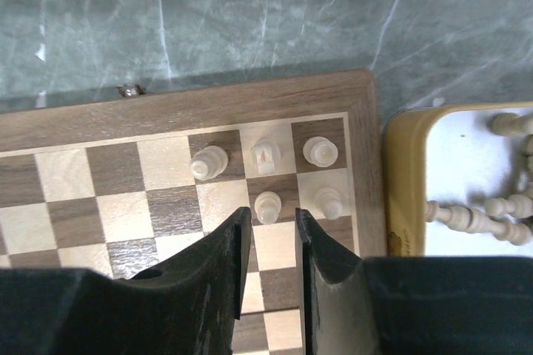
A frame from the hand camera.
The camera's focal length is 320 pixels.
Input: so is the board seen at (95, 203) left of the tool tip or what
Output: yep
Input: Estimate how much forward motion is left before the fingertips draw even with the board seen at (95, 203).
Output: 3.0 centimetres
